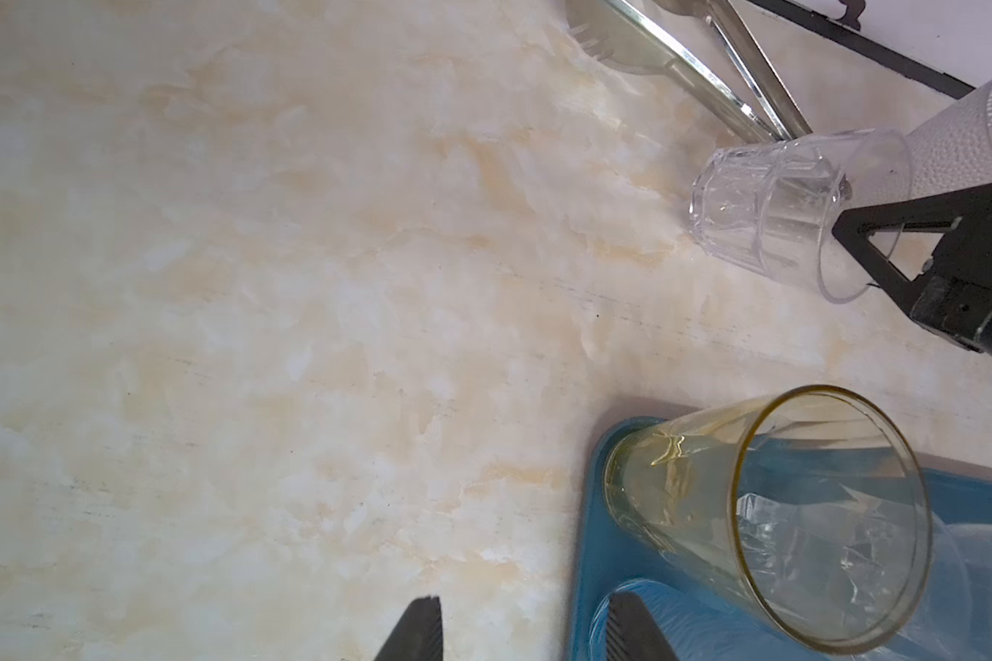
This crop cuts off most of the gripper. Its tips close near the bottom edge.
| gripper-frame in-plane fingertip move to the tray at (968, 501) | 33.1 cm right, 16.8 cm down |
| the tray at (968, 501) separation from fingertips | 42.8 cm |
